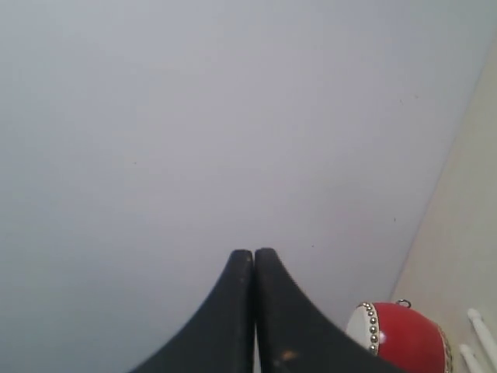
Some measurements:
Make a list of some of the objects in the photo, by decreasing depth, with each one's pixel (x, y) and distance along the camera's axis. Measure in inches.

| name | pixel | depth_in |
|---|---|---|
| red toy drum | [397, 333] | 18.7 |
| white drumstick | [485, 337] | 16.4 |

